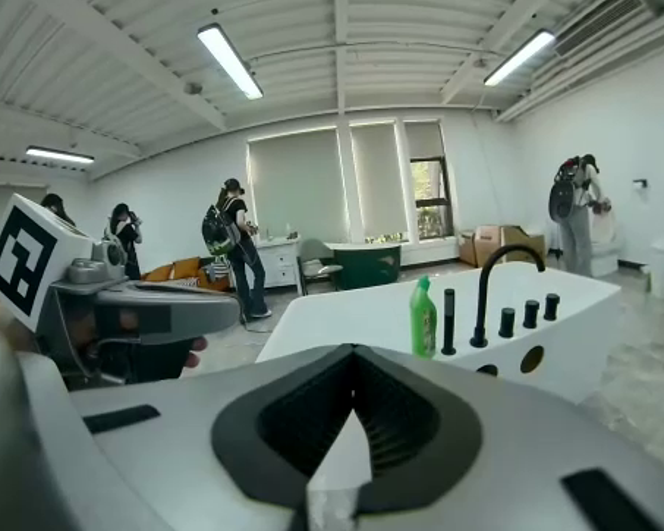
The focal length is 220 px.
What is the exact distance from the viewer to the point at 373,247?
2.930 meters

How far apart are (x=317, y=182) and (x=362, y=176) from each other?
2.458ft

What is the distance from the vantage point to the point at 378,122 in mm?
3165

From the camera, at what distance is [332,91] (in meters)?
2.639

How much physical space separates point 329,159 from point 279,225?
1.351 m

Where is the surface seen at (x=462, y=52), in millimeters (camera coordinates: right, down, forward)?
(1520, -2526, 1659)

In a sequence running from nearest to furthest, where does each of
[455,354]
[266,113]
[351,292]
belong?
[455,354], [351,292], [266,113]

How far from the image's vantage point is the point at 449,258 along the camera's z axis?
3445 mm

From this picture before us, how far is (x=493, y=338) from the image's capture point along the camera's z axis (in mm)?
556

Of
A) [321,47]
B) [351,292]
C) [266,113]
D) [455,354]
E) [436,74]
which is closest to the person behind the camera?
[455,354]

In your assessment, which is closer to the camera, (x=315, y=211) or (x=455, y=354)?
(x=455, y=354)

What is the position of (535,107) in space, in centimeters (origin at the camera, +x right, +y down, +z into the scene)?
(323.9, -245.9, 214.5)

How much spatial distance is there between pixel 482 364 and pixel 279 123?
3.942 metres

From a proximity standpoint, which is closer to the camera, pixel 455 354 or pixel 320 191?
pixel 455 354

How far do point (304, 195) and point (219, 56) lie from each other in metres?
2.303

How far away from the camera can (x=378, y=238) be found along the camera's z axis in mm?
3594

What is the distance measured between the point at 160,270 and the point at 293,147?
313.6cm

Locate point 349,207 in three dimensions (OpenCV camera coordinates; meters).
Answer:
(0.273, -0.918, 3.420)

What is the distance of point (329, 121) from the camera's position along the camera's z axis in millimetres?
3140

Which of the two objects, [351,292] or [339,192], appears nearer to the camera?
[351,292]

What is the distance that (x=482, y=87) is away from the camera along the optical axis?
2348 mm

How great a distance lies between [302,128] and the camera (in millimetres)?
3186

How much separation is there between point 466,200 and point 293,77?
323.5cm
